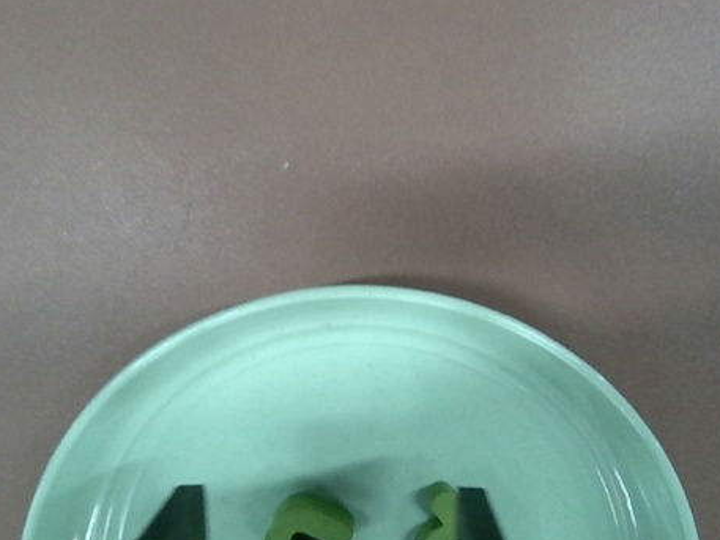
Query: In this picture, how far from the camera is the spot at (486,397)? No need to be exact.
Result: 7 inches
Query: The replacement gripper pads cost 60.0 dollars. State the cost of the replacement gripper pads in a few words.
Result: 60.0 dollars
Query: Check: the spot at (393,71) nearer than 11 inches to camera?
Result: yes
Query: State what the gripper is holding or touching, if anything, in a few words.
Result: Nothing that can be seen
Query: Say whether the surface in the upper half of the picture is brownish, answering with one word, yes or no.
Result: Yes
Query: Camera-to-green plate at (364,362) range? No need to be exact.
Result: 7 inches
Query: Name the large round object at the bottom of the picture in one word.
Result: Plate
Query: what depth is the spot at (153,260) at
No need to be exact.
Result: 7 inches
